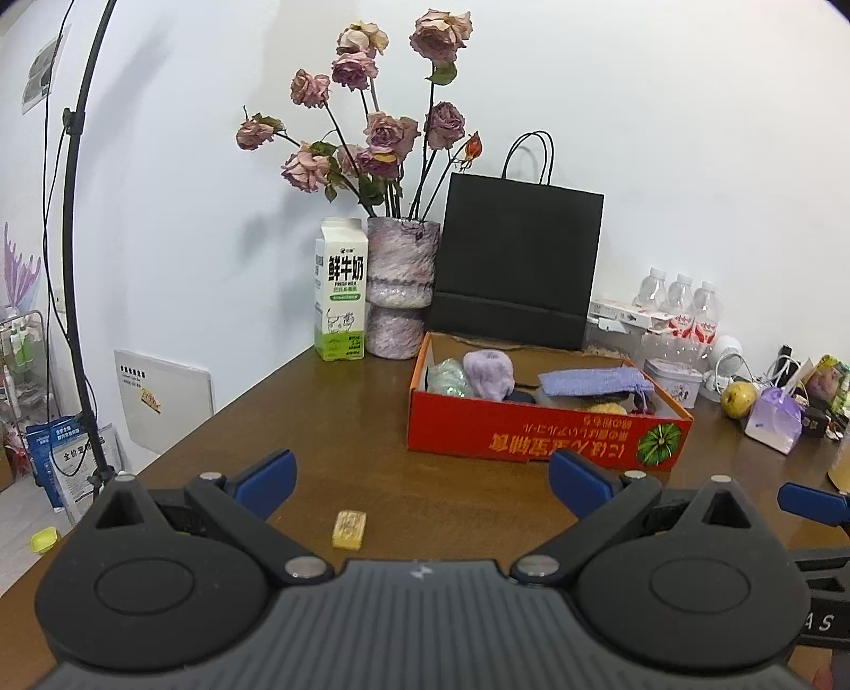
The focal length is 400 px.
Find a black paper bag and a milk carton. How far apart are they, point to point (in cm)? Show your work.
Black paper bag: pixel (518, 245), depth ~ 60.1 cm
Milk carton: pixel (340, 248), depth ~ 60.0 cm
Gap in the image plane ~ 28.0 cm
Depth gap = 60.1 - 60.0 = 0.1 cm
Straight-line distance = sqrt(gap in the image plane**2 + depth gap**2) = sqrt(28.0**2 + 0.1**2) = 28.0 cm
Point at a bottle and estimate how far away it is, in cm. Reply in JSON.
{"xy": [680, 300], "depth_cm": 65.3}
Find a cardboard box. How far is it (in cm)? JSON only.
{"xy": [447, 425], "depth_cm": 39.8}
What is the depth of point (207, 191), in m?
0.777
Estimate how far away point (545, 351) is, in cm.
59.6
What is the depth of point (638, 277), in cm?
67.5
